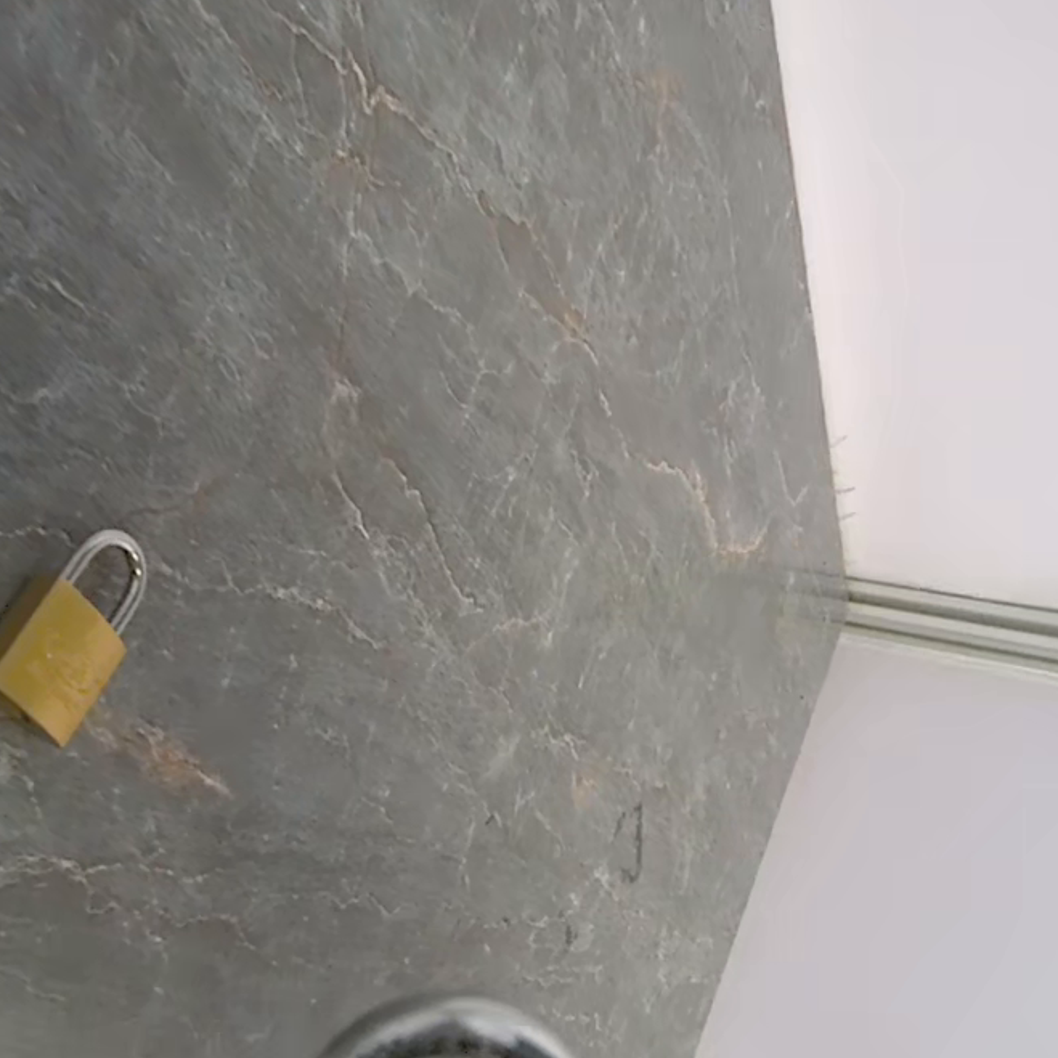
Suppose the brass padlock gets flicked horizontally so it crosses the whole picture before leaving. Does it go left or right? right
If the brass padlock swapped spots with whatever lies at the centre of the frame, would the brass padlock head left or right? right
